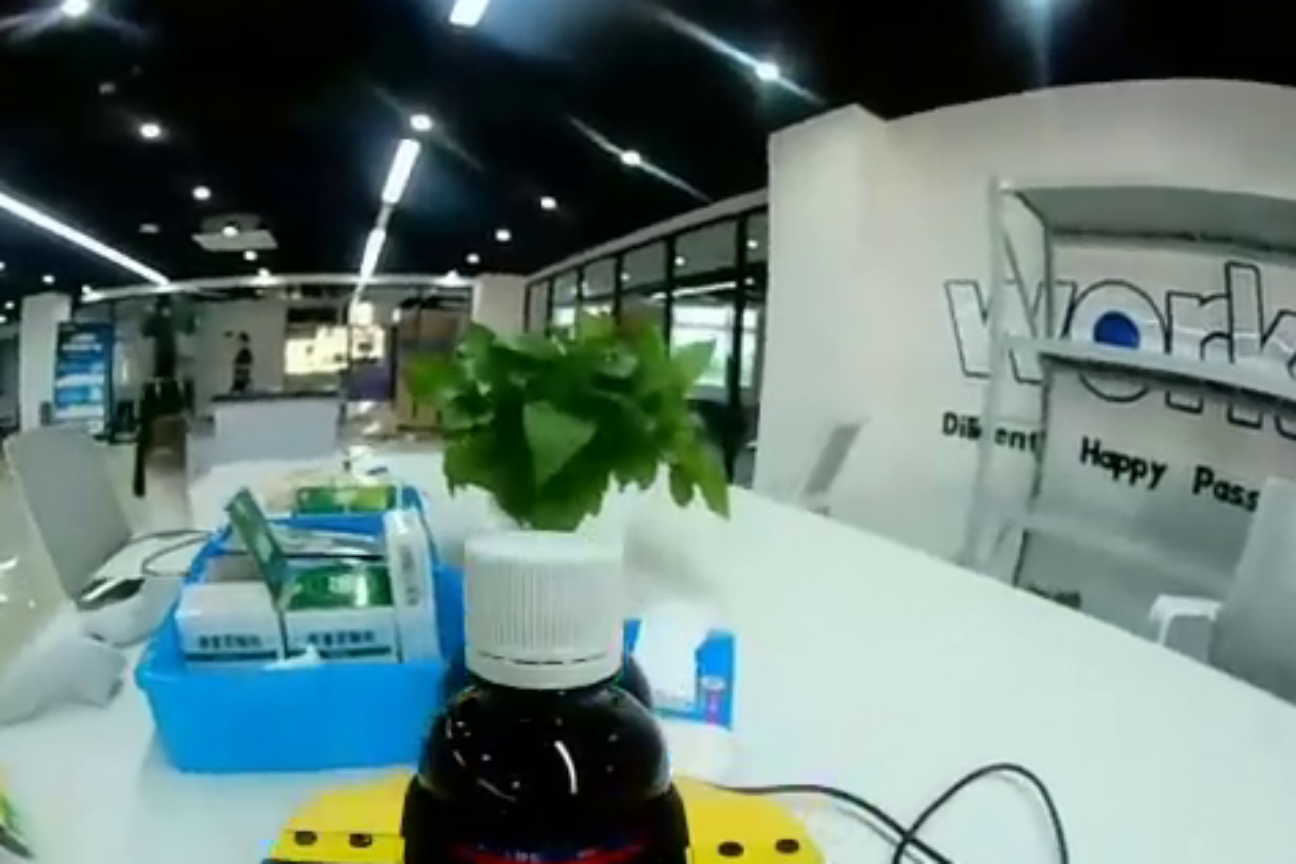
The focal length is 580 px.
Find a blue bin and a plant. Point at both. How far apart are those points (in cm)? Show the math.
Blue bin: at (337, 714), depth ≈ 30.2 cm
Plant: at (556, 419), depth ≈ 54.3 cm
Gap in the image plane ≈ 23.8 cm
Depth gap = 54.3 - 30.2 = 24.1 cm
Straight-line distance = √(gap in the image plane² + depth gap²) = √(23.8² + 24.1²) = 33.9 cm
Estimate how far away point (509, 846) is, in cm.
8.2
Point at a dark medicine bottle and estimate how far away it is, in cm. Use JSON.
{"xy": [545, 764], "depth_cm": 8.7}
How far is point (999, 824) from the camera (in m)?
0.242
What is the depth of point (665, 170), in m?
3.809
